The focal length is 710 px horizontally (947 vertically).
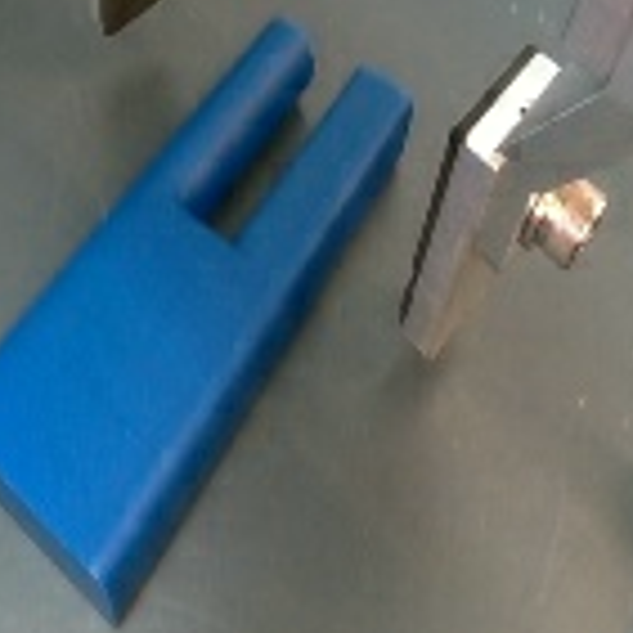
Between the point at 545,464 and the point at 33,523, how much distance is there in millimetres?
91

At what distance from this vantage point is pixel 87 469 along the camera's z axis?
0.350 ft

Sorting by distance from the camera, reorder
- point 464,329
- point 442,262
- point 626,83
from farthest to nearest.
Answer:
point 464,329
point 442,262
point 626,83

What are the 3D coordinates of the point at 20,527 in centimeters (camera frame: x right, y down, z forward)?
(-5.1, 2.7, 11.6)

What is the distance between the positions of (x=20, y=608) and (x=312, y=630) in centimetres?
4.8

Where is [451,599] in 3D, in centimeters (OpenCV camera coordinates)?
(2.2, 3.5, 12.3)

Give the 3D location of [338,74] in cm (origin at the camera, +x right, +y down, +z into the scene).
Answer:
(0.5, -4.6, 17.8)

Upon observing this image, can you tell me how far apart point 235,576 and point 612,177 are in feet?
0.375

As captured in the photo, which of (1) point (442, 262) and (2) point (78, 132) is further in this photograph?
(2) point (78, 132)

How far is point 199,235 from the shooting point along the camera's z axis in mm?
130

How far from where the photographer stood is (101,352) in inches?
4.58

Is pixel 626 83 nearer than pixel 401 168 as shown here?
Yes

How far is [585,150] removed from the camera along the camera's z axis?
101mm

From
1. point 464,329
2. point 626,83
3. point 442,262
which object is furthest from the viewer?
point 464,329

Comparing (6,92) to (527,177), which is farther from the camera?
(6,92)

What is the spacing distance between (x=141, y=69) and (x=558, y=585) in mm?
124

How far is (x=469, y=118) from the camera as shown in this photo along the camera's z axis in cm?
11.0

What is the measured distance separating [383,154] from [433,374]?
3.6cm

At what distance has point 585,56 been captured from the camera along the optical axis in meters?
0.098

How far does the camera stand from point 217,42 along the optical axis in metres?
0.178

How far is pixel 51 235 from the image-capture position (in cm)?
14.4

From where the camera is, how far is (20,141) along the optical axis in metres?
0.154

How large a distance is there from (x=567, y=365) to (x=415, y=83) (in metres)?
0.065
